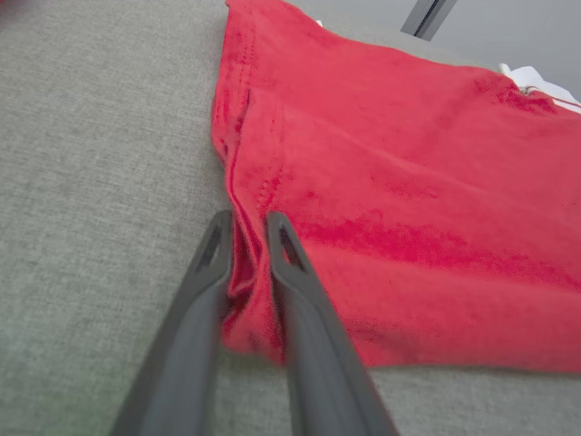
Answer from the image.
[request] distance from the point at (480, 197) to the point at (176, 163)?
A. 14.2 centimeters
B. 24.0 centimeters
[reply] A. 14.2 centimeters
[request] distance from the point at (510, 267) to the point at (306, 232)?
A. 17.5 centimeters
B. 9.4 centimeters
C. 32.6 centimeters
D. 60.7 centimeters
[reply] B. 9.4 centimeters
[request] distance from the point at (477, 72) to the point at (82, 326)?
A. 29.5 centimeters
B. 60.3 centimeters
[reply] A. 29.5 centimeters
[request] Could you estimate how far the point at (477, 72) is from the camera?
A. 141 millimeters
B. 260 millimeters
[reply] B. 260 millimeters
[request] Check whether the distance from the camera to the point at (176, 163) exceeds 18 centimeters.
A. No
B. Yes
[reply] A. No
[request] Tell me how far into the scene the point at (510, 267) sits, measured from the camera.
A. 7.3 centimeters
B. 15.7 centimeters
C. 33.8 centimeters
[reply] B. 15.7 centimeters
